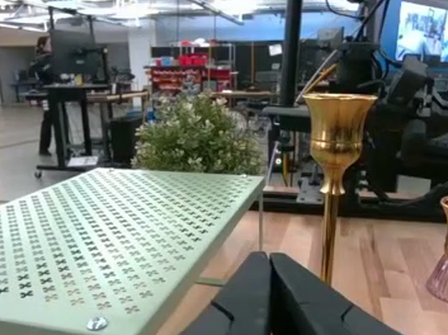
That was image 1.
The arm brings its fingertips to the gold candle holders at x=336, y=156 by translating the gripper 3.6 centimetres right, 1.0 centimetres up and 8.1 centimetres forward.
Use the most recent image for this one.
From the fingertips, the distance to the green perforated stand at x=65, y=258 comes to 20.4 centimetres.
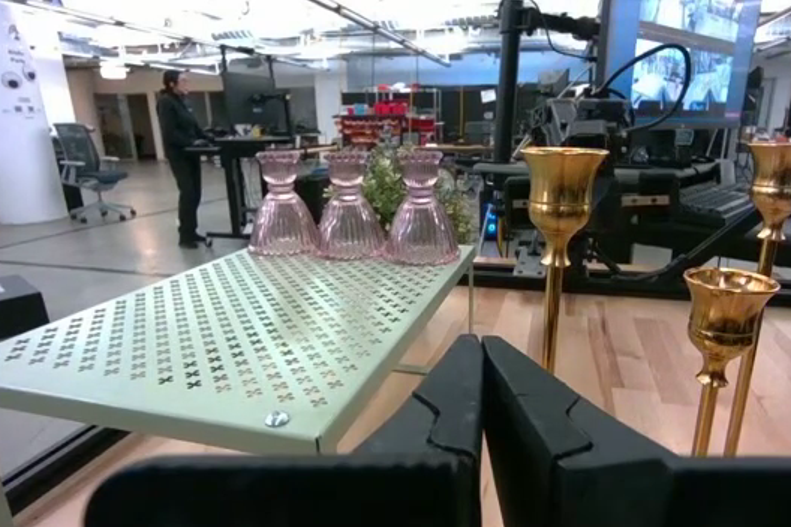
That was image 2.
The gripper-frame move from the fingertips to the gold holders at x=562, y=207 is 3.7 centimetres right, 1.6 centimetres up and 8.4 centimetres forward.
